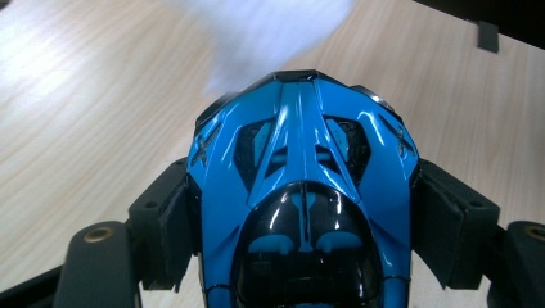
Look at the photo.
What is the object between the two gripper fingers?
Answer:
a toy car
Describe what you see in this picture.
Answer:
A black two-fingered gripper is holding a shiny blue and black toy car above a light wood-grain surface, with a blurry whitish patch behind it.
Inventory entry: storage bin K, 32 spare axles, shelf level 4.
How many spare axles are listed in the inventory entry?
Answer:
The entry lists 32 spare axles.
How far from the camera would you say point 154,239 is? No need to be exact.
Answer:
0.06 meters
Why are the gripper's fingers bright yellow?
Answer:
The gripper's fingers are not yellow; they are black.
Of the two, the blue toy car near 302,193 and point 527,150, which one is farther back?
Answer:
Point 527,150
